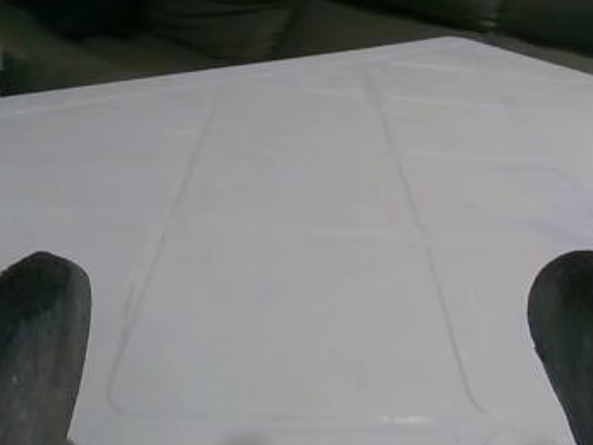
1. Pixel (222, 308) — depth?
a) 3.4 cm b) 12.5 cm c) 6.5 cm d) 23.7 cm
d) 23.7 cm
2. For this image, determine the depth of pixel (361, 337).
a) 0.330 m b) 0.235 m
b) 0.235 m
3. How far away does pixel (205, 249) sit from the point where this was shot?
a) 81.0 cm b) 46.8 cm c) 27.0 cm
c) 27.0 cm
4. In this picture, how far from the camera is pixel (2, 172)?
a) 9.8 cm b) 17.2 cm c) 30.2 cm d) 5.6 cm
c) 30.2 cm
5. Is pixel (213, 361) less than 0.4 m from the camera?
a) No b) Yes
b) Yes
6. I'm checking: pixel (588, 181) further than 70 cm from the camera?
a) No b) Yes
a) No
